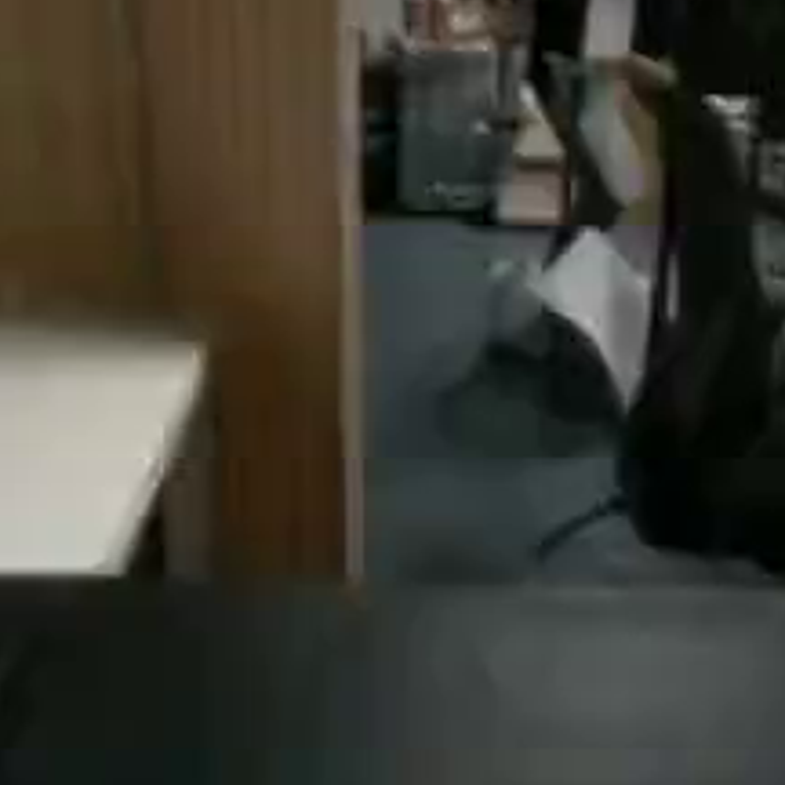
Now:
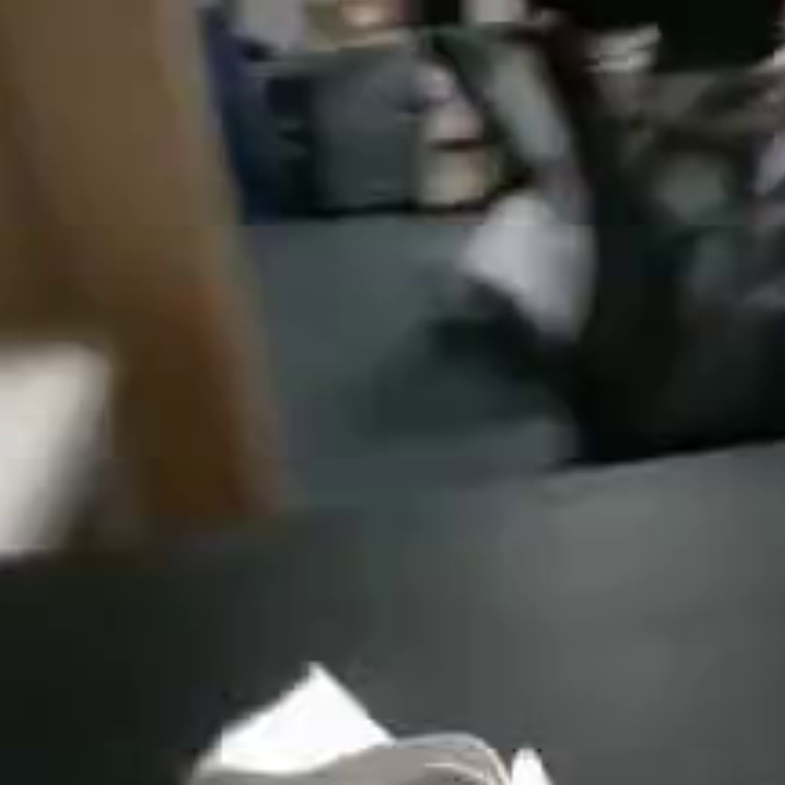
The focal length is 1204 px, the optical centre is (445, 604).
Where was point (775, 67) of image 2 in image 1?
out of view
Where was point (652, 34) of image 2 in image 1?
[757, 106]
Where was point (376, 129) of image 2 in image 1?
[457, 135]
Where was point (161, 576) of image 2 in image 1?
[286, 631]
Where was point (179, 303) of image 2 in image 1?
[292, 318]
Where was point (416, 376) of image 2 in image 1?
[467, 393]
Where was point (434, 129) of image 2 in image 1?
[517, 147]
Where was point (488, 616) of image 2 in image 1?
[626, 738]
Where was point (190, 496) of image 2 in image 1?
[265, 507]
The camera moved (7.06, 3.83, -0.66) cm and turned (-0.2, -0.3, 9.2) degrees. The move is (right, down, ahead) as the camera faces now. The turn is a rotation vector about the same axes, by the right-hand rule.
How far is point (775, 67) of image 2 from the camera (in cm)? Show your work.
Match in image 1: out of view, so can't triangulate
Depth ~ 225.8 cm
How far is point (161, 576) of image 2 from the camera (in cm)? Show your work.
Match in image 1: (286, 631)
Lens distortion: small
Without the rotation = (286, 631) rotated by (0.2, 0.3, -9.2) degrees = (298, 651)
Shift in x = 298 - 161 = 137 px
Pixels from centre = 298 - 445 = -147 px
Depth = (focal length * move right - pixels from centre * move ahead) / shift = (1204 * 7.06 - (-147) * (-0.66)) / 137 = (8500.24 - 97.02) / 137 = 8403.22 / 137 = 61.3 cm
